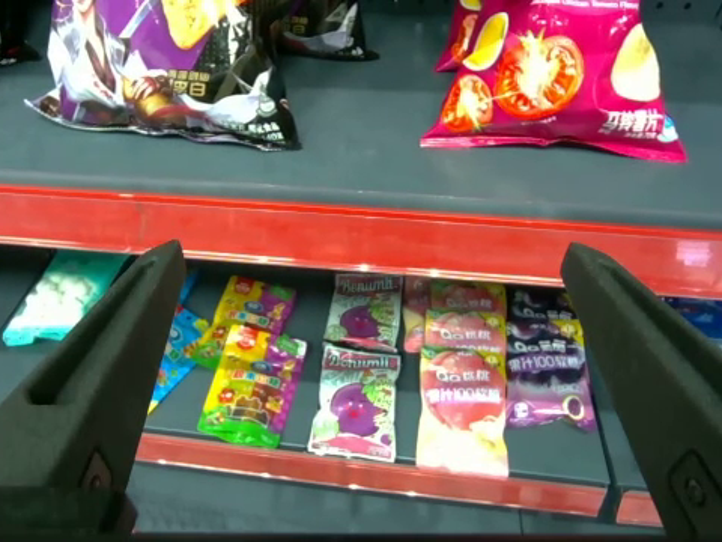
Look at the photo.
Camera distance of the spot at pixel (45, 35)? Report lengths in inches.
about 18 in
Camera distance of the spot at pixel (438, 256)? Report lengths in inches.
about 11 in
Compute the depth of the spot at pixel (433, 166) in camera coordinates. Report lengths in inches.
about 12 in
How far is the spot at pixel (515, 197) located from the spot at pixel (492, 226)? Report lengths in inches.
about 1 in
